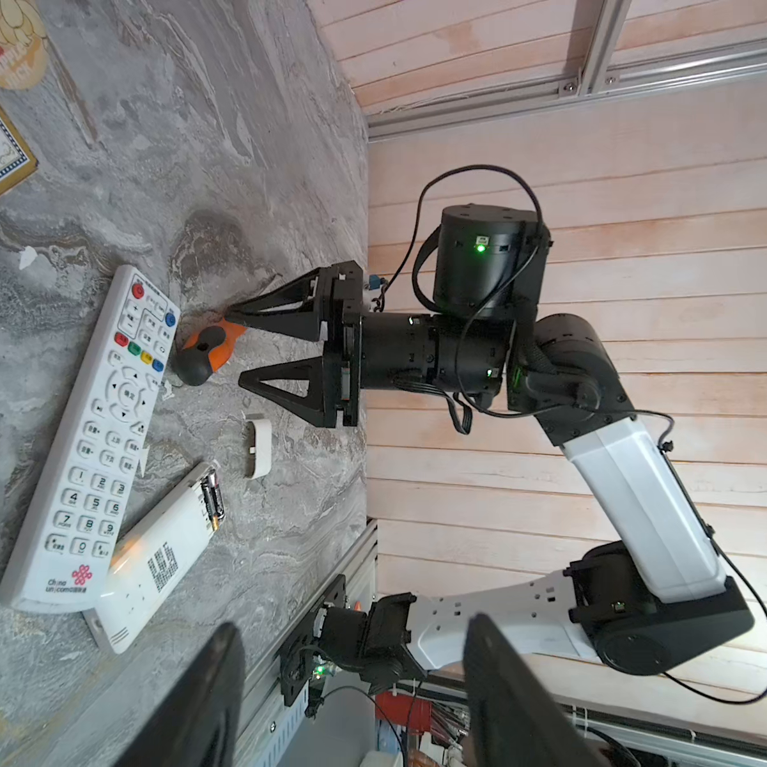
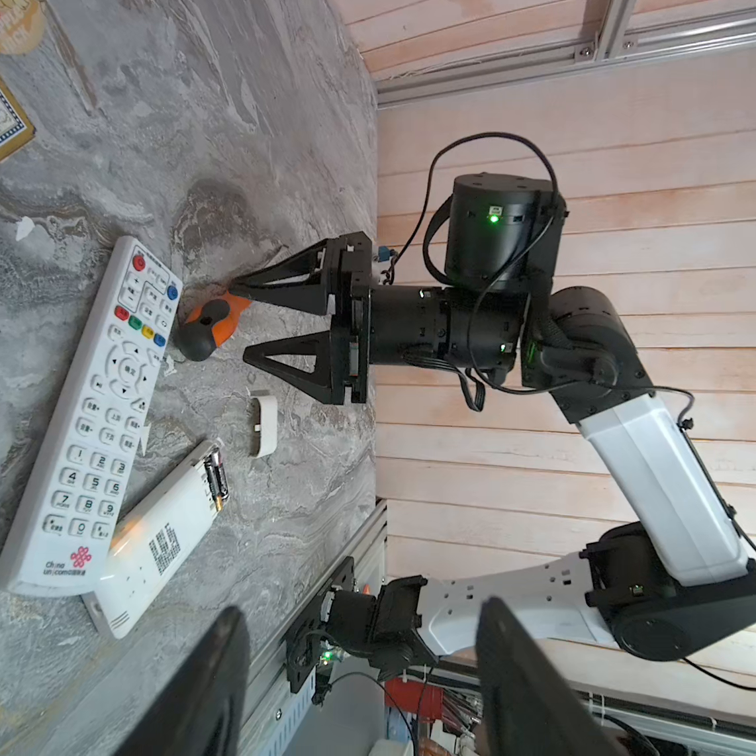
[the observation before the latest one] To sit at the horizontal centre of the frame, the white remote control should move right.
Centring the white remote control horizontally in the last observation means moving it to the right.
